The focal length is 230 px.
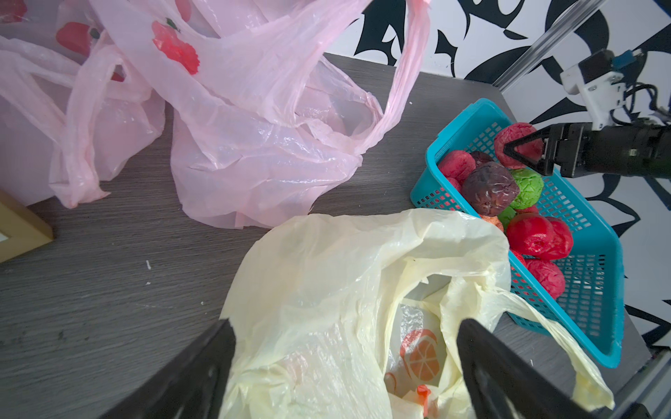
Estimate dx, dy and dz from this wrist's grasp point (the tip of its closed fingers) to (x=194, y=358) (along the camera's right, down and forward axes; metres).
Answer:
(-0.045, -0.005, -0.022)

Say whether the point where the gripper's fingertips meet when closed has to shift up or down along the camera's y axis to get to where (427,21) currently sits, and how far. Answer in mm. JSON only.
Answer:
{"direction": "up", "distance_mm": 162}

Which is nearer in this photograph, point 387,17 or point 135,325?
point 135,325

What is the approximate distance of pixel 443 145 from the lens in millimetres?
355

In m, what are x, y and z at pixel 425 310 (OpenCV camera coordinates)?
(0.116, 0.136, 0.316)

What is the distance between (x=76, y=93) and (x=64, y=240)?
150mm

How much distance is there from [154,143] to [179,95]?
0.142 metres

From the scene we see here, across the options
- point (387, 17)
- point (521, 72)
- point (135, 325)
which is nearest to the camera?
point (135, 325)

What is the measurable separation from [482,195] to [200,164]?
36.1cm

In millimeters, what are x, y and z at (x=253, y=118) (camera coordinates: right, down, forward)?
(-75, -70, 205)

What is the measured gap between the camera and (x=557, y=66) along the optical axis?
643 millimetres

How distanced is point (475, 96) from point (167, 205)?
770 millimetres

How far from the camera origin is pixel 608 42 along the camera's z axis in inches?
22.17

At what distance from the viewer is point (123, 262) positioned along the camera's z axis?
24.0cm

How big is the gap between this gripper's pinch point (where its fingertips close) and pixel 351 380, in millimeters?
108

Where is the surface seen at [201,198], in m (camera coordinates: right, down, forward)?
(-0.145, -0.005, 0.246)

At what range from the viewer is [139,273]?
24.1 centimetres

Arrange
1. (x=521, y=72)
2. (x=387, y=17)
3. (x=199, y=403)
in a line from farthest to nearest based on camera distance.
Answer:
(x=521, y=72)
(x=387, y=17)
(x=199, y=403)

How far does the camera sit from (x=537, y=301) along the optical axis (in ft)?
1.013

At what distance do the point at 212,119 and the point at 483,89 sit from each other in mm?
791

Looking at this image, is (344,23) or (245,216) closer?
(344,23)

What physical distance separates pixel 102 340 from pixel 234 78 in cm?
24.9

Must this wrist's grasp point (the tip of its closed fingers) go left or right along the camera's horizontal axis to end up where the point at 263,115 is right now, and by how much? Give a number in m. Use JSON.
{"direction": "left", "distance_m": 0.060}

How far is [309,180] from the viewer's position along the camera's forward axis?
0.857ft

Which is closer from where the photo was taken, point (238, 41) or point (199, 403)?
point (199, 403)

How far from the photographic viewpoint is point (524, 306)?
240 millimetres

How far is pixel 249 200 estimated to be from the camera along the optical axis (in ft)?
0.858
